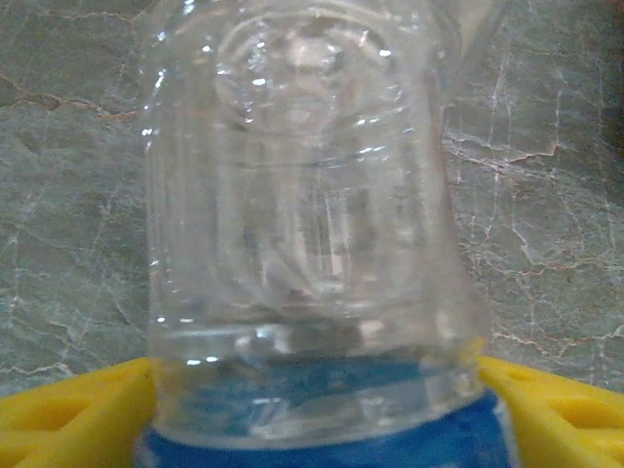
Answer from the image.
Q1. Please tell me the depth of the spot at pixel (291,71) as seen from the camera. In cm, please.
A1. 11.8 cm

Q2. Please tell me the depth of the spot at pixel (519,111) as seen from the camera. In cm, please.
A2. 12.5 cm

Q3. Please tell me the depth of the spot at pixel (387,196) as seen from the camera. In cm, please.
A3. 11.2 cm

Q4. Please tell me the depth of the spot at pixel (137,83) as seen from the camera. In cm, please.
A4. 12.1 cm

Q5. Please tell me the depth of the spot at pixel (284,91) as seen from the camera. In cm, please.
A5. 11.6 cm

